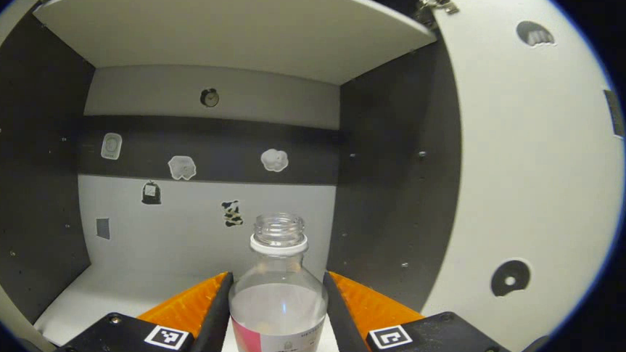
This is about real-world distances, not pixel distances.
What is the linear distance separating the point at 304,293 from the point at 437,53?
0.312m

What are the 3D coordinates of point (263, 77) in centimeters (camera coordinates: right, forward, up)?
(-7.1, 31.9, 17.2)

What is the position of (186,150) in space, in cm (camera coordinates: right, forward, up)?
(-17.3, 28.1, 4.0)

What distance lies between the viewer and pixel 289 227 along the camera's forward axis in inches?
4.54

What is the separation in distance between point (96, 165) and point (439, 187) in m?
0.454

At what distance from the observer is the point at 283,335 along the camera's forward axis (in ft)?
0.317

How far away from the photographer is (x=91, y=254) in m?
0.223

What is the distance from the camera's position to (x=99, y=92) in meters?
0.211

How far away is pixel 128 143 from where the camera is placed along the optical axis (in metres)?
0.245

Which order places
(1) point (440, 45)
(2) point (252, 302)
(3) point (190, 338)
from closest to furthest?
(3) point (190, 338)
(2) point (252, 302)
(1) point (440, 45)

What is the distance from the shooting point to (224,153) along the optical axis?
304mm

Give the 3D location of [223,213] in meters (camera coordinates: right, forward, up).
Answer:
(-0.127, 0.311, -0.061)

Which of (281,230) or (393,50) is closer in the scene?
(281,230)

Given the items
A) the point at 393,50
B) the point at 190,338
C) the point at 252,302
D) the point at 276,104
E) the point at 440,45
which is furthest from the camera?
the point at 276,104

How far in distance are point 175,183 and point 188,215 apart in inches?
2.19

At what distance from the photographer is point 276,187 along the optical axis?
0.339 m

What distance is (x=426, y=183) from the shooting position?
256 millimetres

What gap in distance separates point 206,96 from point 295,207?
23.2cm

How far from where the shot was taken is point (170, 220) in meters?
0.280

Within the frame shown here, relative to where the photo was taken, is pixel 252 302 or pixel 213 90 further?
pixel 213 90

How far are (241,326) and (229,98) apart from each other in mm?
310

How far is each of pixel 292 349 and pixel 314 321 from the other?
0.089 ft

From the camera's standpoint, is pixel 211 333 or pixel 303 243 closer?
pixel 211 333
